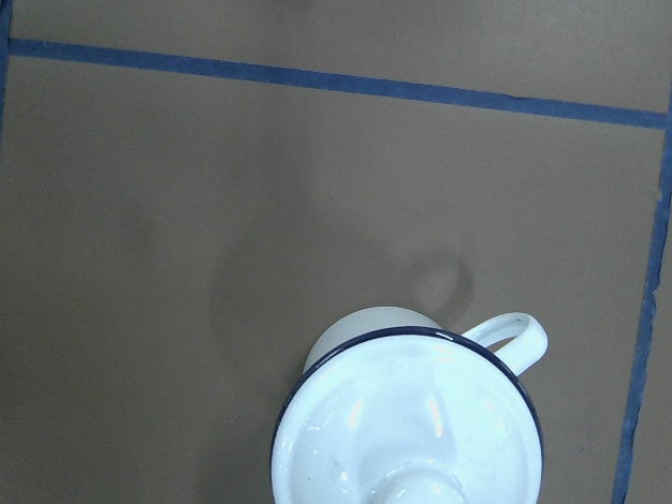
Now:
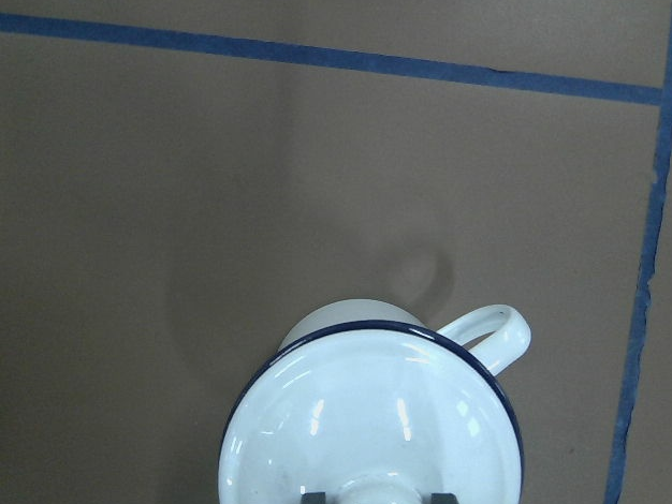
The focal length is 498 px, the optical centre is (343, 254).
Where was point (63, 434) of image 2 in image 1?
[111, 430]
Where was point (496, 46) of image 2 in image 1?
[513, 75]
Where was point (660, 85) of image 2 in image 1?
[665, 110]
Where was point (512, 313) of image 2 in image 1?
[530, 320]
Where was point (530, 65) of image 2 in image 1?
[545, 92]
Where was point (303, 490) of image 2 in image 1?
[349, 475]
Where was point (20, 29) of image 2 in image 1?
[78, 57]
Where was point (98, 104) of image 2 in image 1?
[148, 126]
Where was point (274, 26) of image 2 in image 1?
[310, 55]
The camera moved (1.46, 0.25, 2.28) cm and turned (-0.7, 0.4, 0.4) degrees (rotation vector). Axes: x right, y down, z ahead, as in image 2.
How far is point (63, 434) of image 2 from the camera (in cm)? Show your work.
Same point in image 1: (111, 430)
Lens distortion: small
With the camera's turn undone = (111, 430) rotated by (0.7, -0.4, -0.4) degrees = (109, 425)
Parallax in x = 109 − 63 = 46 px
Pixels from centre = 109 − 343 = -234 px
Depth = (focal length × move right − pixels from centre × move ahead) / parallax = (498 × 1.46 − (-234) × 2.28) / 46 = (727.08 − (-533.52)) / 46 = 1260.6 / 46 = 27.4 cm
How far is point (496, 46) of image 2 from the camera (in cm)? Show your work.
Same point in image 1: (513, 75)
Lens distortion: small
With the camera's turn undone = (513, 75) rotated by (0.7, -0.4, -0.4) degrees = (509, 67)
Parallax in y = 67 − 46 = 21 px
Pixels from centre = 67 − 254 = -187 px
Depth = (focal length × move down − pixels from centre × move ahead) / parallax = (498 × 0.25 − (-187) × 2.28) / 21 = (124.5 − (-426.36)) / 21 = 550.86 / 21 = 26.2 cm
